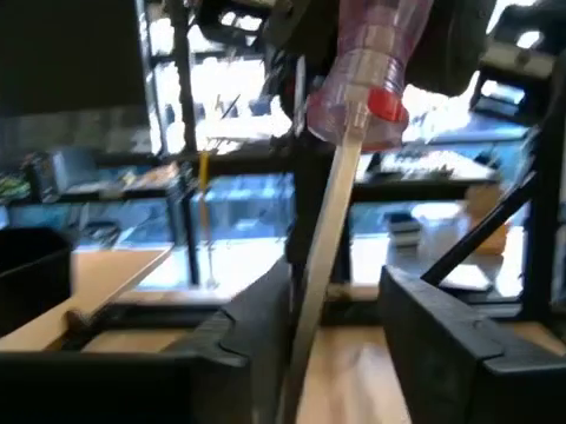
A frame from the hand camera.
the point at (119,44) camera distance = 2919 millimetres
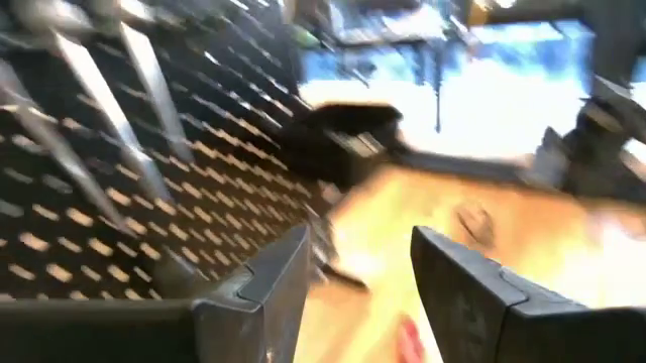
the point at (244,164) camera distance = 310 millimetres
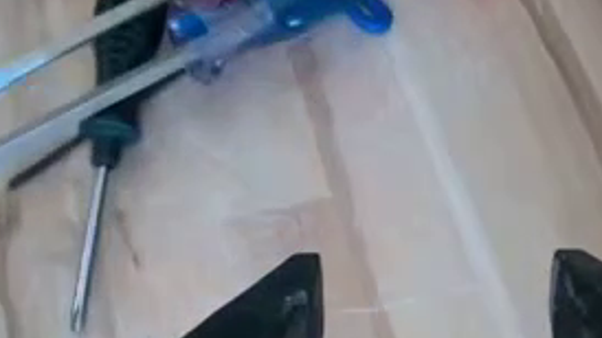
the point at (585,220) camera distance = 283 millimetres
